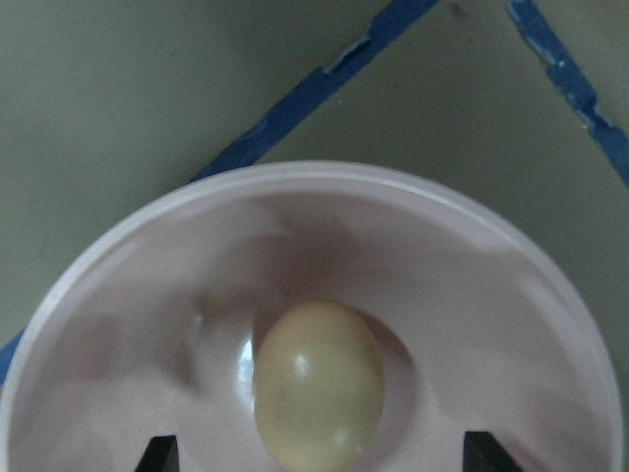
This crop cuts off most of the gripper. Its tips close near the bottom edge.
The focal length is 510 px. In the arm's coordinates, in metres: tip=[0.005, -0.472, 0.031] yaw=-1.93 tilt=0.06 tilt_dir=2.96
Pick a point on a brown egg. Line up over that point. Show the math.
Brown egg: at (319, 388)
Spot straight below the gripper: (317, 451)
Offset right in the image ≈ -0.001 m
Offset up in the image ≈ 0.024 m
Image right, in the arm's axes = (cos(yaw), sin(yaw)) = (cos(-1.93), sin(-1.93)) = (-0.352, -0.936)
Image up, in the arm's axes = (-sin(yaw), cos(yaw)) = (0.936, -0.352)
Move = offset right * image right + offset up * image up = -0.001 * (-0.352, -0.936) + 0.024 * (0.936, -0.352) = (0.023, -0.008) m
New position = tip + move = (0.005, -0.472) + (0.023, -0.008) = (0.028, -0.480) m
Distance to move = sqrt(0.023^2 + (-0.008)^2) = 0.024 m
Already lined up (within 0.02 m)? 0.024 >= 0.02, so no
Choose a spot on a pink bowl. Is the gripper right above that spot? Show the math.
Pink bowl: at (141, 277)
Spot straight below the gripper: (317, 451)
Offset right in the image ≈ -0.049 m
Offset up in the image ≈ 0.059 m
Image right, in the arm's axes = (cos(yaw), sin(yaw)) = (cos(-1.93), sin(-1.93)) = (-0.352, -0.936)
Image up, in the arm's axes = (-sin(yaw), cos(yaw)) = (0.936, -0.352)
Move = offset right * image right + offset up * image up = -0.049 * (-0.352, -0.936) + 0.059 * (0.936, -0.352) = (0.072, 0.025) m
New position = tip + move = (0.005, -0.472) + (0.072, 0.025) = (0.077, -0.447) m
Distance to move = sqrt(0.072^2 + 0.025^2) = 0.076 m
Lined up (within 0.02 m)? 0.076 >= 0.02, so no
